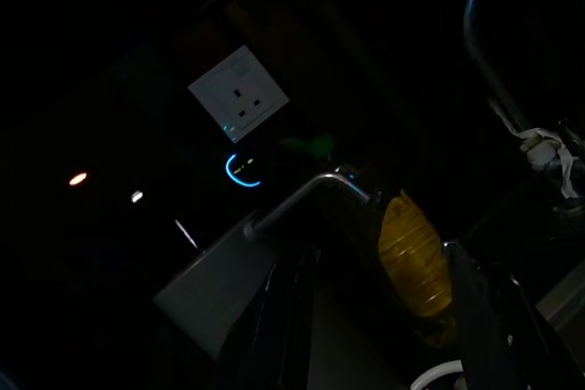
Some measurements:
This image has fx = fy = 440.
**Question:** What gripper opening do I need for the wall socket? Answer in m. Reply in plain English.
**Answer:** 0.081 m or so.

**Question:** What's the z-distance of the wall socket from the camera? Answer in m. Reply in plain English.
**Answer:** Depth: 0.495 m.

